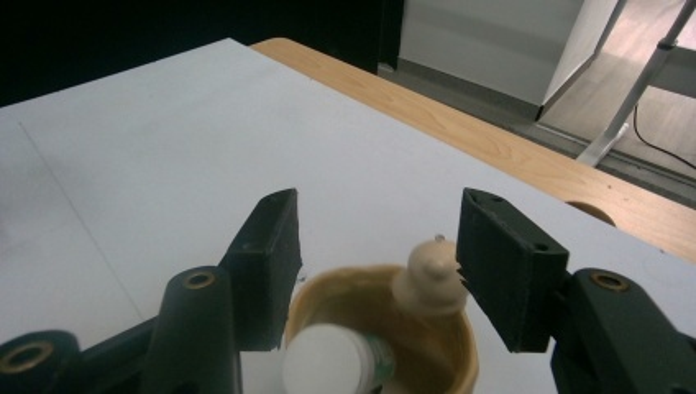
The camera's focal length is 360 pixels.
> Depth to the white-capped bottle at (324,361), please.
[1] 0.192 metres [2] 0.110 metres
[2] 0.110 metres
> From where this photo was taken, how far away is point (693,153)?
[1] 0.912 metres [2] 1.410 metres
[2] 1.410 metres
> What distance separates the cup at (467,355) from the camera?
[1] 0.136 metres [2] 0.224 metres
[1] 0.136 metres
